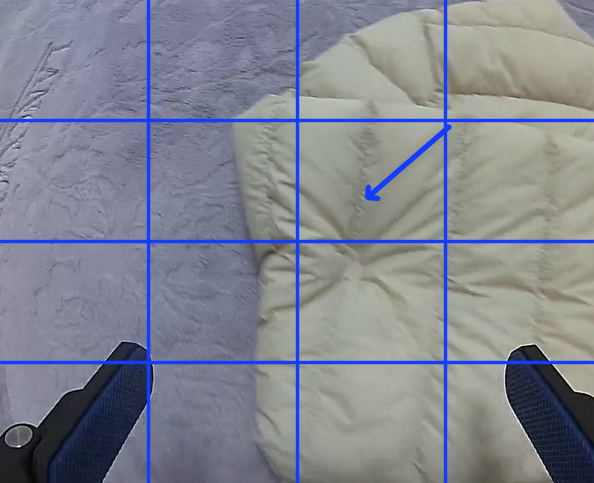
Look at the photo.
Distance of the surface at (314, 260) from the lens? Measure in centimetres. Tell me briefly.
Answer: 16.4 centimetres, roughly.
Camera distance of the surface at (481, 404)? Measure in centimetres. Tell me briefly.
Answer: About 13.8 centimetres.
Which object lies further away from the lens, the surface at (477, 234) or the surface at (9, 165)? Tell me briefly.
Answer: The surface at (9, 165) is deeper.
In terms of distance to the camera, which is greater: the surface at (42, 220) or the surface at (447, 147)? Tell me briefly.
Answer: Probably the surface at (42, 220).
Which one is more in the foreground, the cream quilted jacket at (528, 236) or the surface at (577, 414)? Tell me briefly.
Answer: The surface at (577, 414).
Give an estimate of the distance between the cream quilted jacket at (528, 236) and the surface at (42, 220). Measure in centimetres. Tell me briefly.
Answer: Approximately 26.1 centimetres.
